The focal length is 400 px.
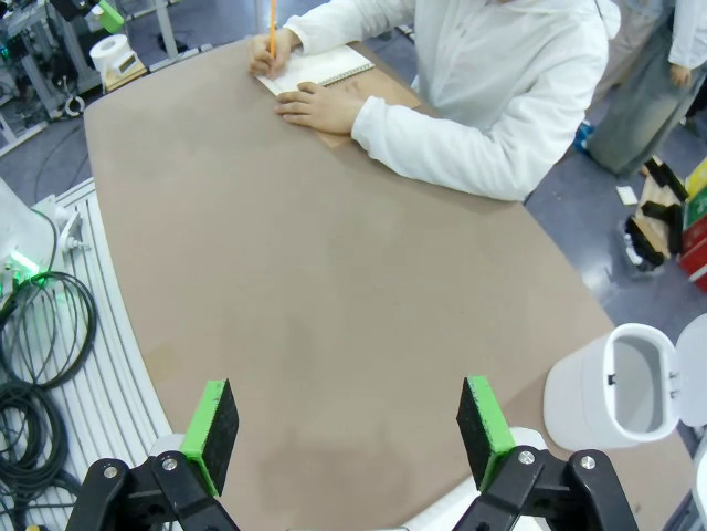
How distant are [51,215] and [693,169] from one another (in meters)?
3.439

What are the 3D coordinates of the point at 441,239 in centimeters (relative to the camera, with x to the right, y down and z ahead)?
(12.2, -4.9, 56.2)

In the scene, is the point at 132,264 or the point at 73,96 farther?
the point at 73,96

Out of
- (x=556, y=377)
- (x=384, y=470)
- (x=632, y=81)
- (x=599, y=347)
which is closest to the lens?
(x=599, y=347)

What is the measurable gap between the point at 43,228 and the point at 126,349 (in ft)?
1.079

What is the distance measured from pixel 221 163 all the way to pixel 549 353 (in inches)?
22.15

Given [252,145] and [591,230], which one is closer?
[252,145]

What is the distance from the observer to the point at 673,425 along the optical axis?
316mm

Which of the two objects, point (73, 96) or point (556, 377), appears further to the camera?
point (73, 96)

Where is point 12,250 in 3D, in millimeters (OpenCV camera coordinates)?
(-621, -43, 537)

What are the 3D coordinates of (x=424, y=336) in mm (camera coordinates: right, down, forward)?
(87, 79, 496)

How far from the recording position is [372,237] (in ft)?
1.820

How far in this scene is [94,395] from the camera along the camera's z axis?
21.78 inches

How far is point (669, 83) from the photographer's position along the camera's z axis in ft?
3.932

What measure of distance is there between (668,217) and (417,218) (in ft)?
6.676

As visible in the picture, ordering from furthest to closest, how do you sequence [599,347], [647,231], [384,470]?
[647,231] > [384,470] > [599,347]

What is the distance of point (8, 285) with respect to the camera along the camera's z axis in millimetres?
552

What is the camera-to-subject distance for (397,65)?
6.701 ft

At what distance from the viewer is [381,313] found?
506 millimetres

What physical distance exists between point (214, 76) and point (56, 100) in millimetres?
1894

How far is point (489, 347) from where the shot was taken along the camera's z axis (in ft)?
1.625

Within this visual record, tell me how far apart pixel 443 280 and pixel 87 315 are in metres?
0.606

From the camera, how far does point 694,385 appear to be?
315 millimetres
